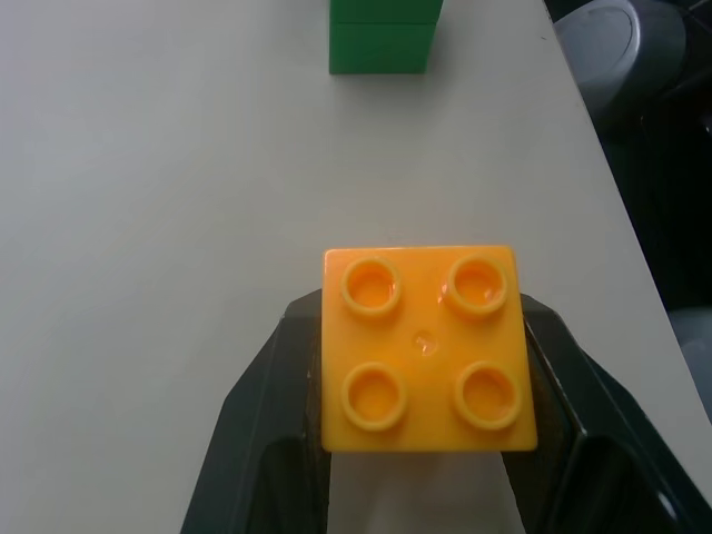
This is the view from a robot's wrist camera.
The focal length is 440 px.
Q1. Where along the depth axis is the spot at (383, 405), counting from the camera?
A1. 70 mm.

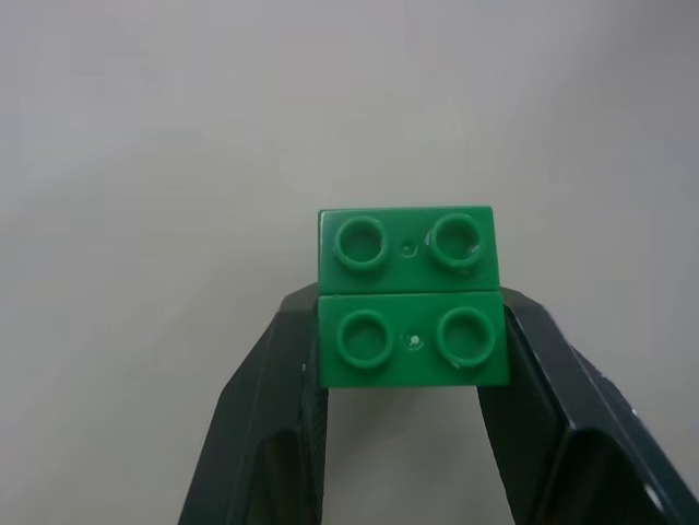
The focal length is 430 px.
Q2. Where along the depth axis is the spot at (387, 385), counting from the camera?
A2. 75 mm.

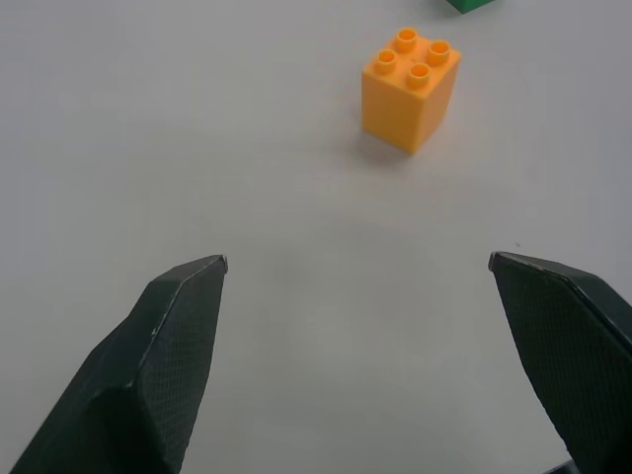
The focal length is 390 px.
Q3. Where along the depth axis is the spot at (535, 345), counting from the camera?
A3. 80 mm.

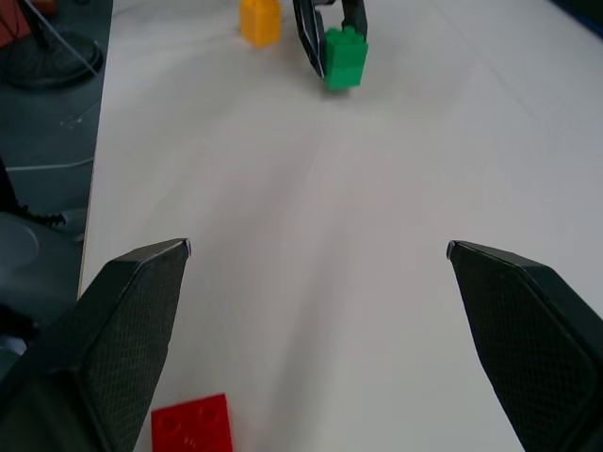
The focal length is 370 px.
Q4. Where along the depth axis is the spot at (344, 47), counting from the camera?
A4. 297 mm.

